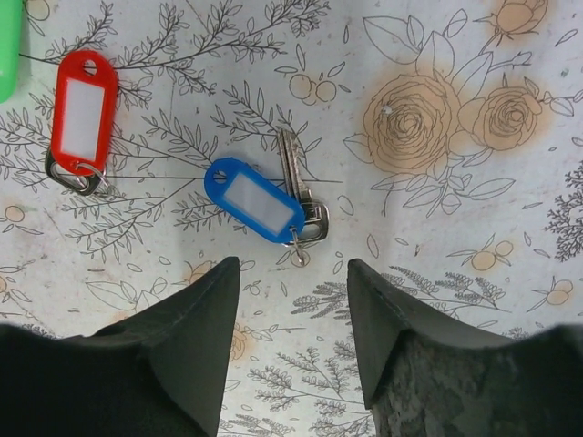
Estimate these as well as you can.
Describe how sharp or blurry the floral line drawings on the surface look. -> Fairly sharp
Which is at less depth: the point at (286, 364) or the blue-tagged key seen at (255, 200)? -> The closer one is the blue-tagged key seen at (255, 200).
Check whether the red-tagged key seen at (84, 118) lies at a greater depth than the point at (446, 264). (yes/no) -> No.
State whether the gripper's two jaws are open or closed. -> The gripper's jaws are open, with a gap between them.
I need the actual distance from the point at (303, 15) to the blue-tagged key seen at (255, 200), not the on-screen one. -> Estimated: 0.075 m.
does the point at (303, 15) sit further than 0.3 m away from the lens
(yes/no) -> No.
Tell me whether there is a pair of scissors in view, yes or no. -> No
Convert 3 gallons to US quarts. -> Three US gallons equal 12 US quarts.
